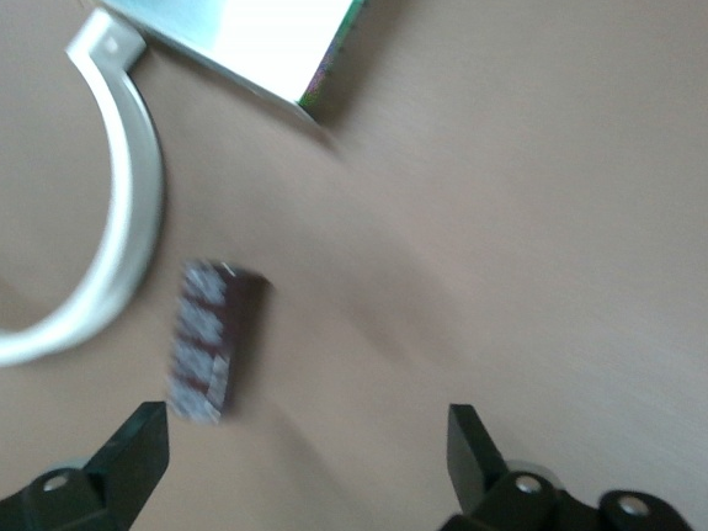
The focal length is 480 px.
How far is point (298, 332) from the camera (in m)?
0.209
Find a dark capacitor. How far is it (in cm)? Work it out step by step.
Position in the image: (211, 336)
Edges: (192, 420), (229, 264)
Apparent span = √((229 − 192)² + (420 − 264)²) = 160 px
Real span ≈ 6.5 cm
Distance = focal length × real span ÷ apparent span = 480 × 6.5 ÷ 160 = 19.5 cm
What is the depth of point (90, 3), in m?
0.228
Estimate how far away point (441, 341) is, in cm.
19.6
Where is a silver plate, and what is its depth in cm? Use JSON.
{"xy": [223, 10], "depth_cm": 17.7}
